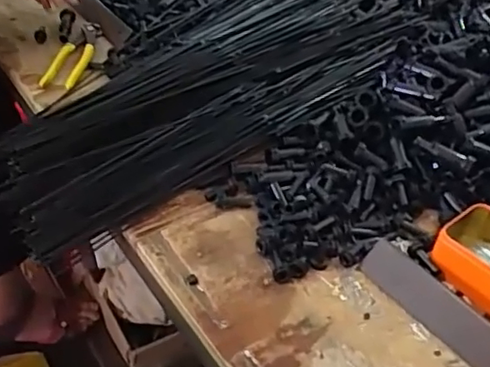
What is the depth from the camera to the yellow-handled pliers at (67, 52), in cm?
86.6
